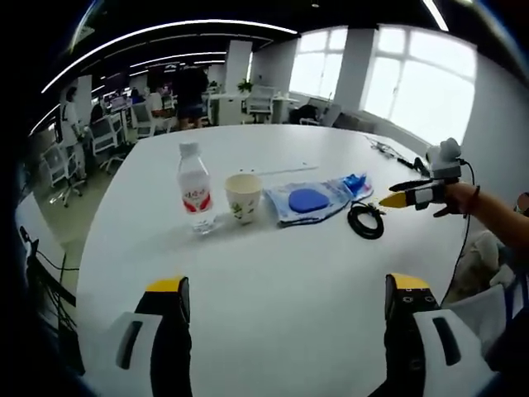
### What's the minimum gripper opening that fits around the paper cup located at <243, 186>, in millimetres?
The span of the paper cup located at <243, 186> from edge to edge is 58 millimetres.

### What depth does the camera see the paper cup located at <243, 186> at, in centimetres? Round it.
In this image, the depth of the paper cup located at <243, 186> is roughly 34 centimetres.

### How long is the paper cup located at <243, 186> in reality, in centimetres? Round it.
The overall length of the paper cup located at <243, 186> works out to 10 centimetres.

